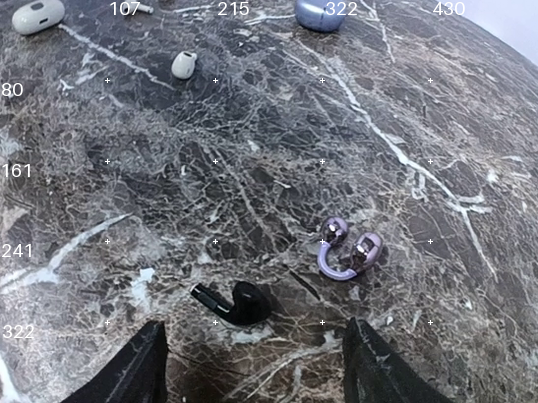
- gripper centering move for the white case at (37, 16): Left: 7.9 inches, up: 4.3 inches.
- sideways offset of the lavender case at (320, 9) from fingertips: Right: 2.2 inches.
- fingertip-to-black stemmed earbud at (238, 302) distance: 0.9 inches.
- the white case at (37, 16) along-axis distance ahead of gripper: 8.7 inches.
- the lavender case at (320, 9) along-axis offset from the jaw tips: 9.4 inches.
